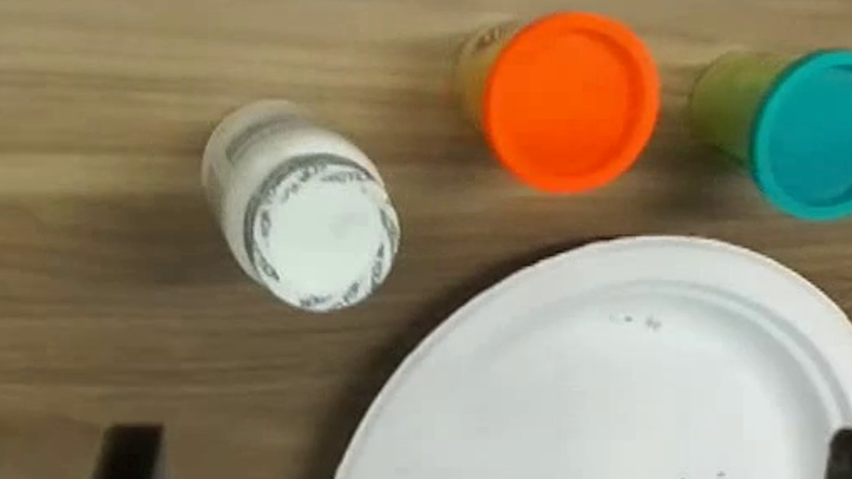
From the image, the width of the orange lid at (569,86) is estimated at 0.052 meters.
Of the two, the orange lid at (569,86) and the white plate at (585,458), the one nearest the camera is the orange lid.
